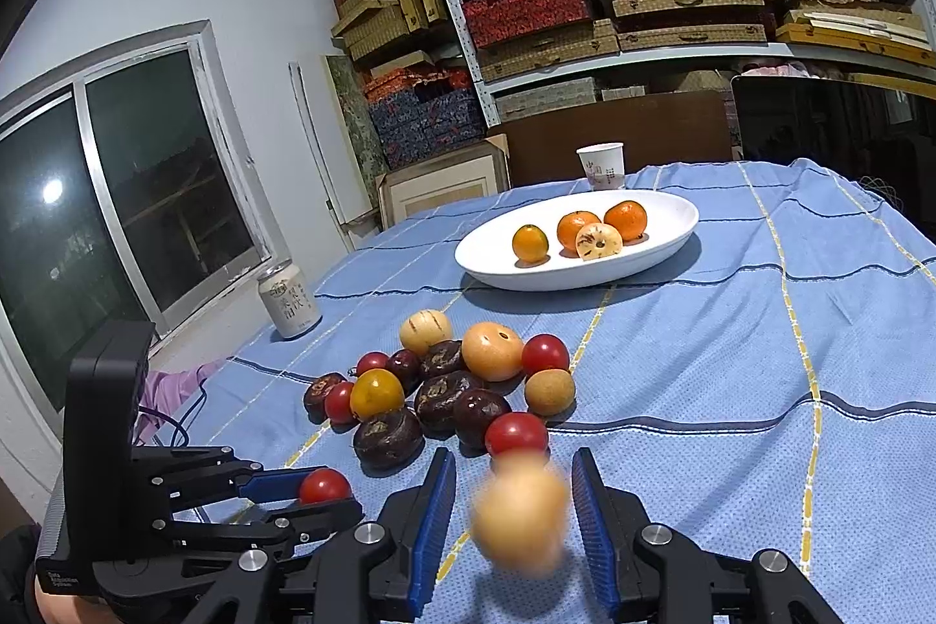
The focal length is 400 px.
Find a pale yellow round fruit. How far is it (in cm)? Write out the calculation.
Position in the image: (427, 327)
Endpoints: (402, 344), (447, 317)
Span in pixels = √((447 - 402)² + (344 - 317)²) = 52 px
True span ≈ 4.0 cm
Distance from the camera = focal length · true span / span in pixels = 400 · 4.0 / 52 = 30.8 cm
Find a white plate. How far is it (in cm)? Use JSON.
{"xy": [485, 254], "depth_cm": 43.1}
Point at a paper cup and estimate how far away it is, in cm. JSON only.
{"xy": [603, 160], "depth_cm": 53.0}
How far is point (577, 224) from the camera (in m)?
0.371
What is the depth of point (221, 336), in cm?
113.5
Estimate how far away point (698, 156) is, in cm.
113.5
